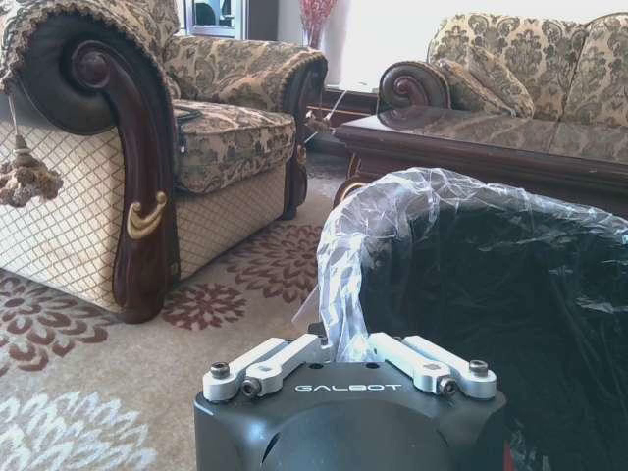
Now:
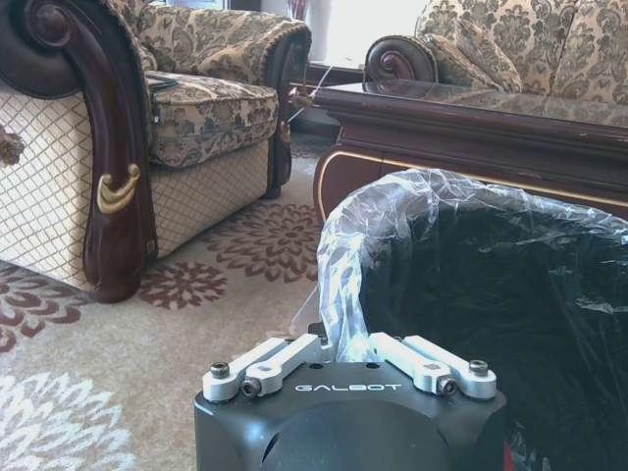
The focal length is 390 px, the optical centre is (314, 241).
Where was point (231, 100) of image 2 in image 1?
[251, 129]
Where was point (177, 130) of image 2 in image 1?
[201, 158]
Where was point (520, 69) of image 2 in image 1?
[532, 91]
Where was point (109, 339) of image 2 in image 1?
[135, 359]
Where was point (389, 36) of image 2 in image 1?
[401, 62]
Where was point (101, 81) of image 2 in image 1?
[134, 117]
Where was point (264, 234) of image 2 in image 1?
[281, 255]
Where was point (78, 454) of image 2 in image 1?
out of view
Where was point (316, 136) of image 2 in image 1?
[330, 157]
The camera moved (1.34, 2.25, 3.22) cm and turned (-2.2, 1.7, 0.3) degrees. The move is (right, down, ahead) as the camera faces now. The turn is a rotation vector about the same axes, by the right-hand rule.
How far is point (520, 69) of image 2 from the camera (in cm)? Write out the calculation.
Match in image 1: (532, 91)
Lens distortion: small
With the camera's turn undone = (532, 91) rotated by (2.2, -1.7, -0.3) degrees = (519, 75)
Disparity in y = 75 - 69 = 6 px, too small to triangulate
Depth ≈ 204.3 cm
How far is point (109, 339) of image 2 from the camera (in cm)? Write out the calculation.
Match in image 1: (135, 359)
Lens distortion: small
With the camera's turn undone = (135, 359) rotated by (2.2, -1.7, -0.3) degrees = (123, 345)
Disparity in x = 123 - 109 = 14 px
Pixels from centre = 123 - 314 = -191 px
Depth = (focal length × move right - pixels from centre × move ahead) / disparity = (390 × 1.34 - (-191) × 3.22) / 14 = (522.6 - (-615.02)) / 14 = 1137.62 / 14 = 81.3 cm
